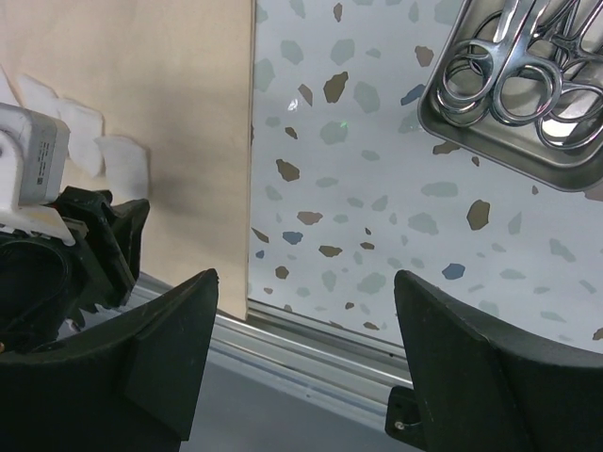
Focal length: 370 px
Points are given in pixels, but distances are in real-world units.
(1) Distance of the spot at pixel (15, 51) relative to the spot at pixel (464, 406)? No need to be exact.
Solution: About 419 mm.
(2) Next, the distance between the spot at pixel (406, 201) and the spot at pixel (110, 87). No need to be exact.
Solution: About 246 mm.
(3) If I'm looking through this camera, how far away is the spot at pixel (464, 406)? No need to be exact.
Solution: About 82 mm.
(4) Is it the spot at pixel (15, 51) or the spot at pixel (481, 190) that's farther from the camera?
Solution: The spot at pixel (15, 51).
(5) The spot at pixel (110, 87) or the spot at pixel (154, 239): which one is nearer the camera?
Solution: The spot at pixel (110, 87).
